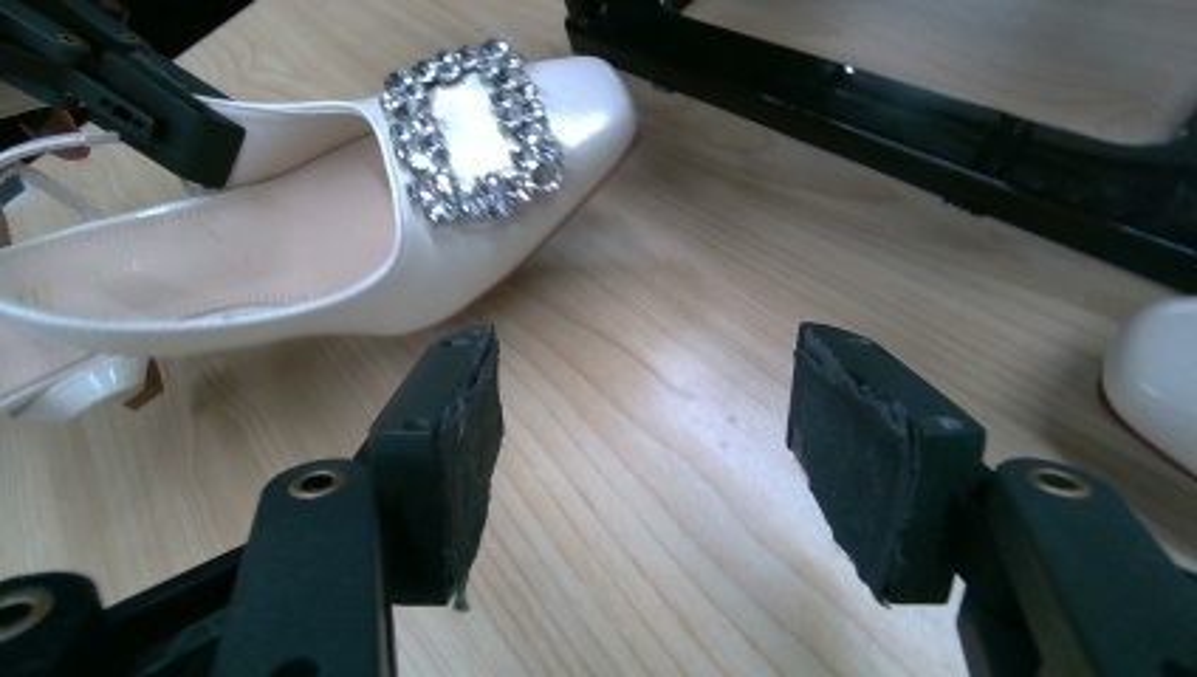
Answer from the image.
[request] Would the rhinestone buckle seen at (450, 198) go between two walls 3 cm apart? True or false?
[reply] false
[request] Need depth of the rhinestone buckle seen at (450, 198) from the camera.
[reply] 16.2 cm
